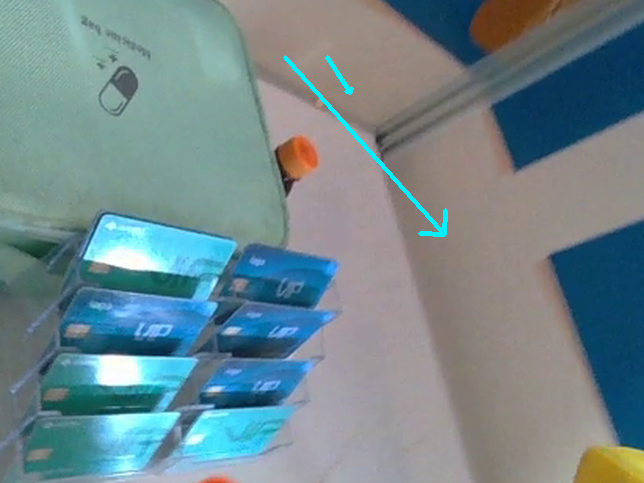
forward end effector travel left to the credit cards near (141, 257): 8 in
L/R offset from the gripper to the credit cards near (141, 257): left by 2 in
